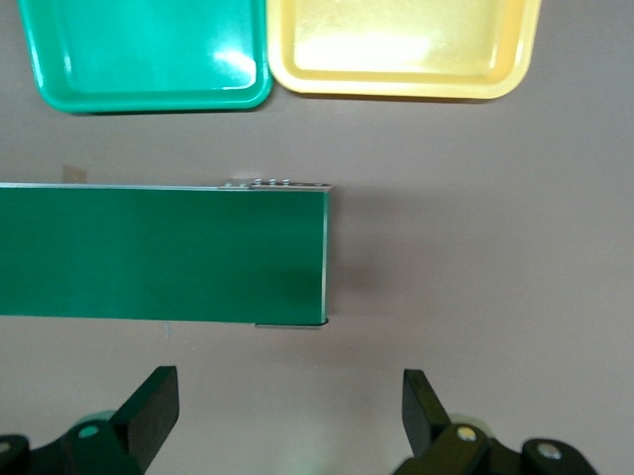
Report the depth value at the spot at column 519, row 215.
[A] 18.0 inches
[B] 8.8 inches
[A]
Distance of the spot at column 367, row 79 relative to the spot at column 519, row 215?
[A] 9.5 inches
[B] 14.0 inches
[A]
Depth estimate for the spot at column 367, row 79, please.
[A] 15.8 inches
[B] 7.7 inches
[A]
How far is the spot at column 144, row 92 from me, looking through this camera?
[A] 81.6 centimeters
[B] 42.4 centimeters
[B]
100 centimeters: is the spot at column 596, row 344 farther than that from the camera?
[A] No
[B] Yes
[A]
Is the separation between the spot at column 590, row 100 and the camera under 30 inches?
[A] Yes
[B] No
[A]
